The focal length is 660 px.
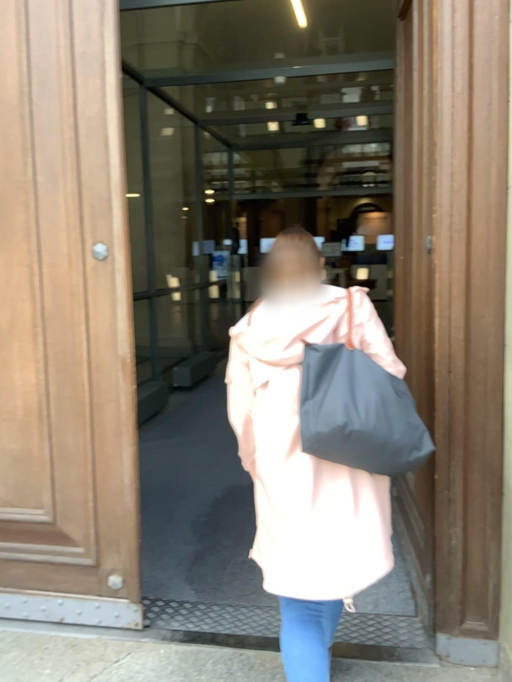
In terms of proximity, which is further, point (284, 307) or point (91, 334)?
point (91, 334)

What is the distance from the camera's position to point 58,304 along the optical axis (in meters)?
2.48

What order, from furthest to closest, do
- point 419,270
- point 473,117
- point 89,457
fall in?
point 89,457 > point 419,270 > point 473,117

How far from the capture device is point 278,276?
209 cm

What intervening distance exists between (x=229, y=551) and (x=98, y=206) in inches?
74.1

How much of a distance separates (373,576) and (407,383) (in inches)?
34.7

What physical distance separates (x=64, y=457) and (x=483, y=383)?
1568 mm

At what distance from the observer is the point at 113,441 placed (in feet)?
8.19

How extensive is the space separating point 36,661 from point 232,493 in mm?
1881

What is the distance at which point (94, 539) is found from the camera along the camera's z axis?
2.57 meters

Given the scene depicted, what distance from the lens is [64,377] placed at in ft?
8.22

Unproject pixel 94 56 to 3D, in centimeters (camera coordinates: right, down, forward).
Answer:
(-57, -101, 231)

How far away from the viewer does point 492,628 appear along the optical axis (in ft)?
7.53

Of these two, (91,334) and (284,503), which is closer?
(284,503)

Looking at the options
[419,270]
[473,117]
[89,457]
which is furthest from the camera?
[89,457]

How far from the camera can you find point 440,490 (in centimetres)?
229

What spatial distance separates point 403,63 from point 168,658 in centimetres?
254

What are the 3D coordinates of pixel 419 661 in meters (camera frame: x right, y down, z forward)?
(0.58, 1.14, 2.35)

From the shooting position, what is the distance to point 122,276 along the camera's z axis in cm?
241

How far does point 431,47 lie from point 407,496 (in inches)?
63.2

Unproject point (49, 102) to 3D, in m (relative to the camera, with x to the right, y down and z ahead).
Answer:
(-0.75, -0.87, 2.38)

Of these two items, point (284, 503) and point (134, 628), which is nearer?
point (284, 503)

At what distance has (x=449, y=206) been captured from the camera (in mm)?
2149
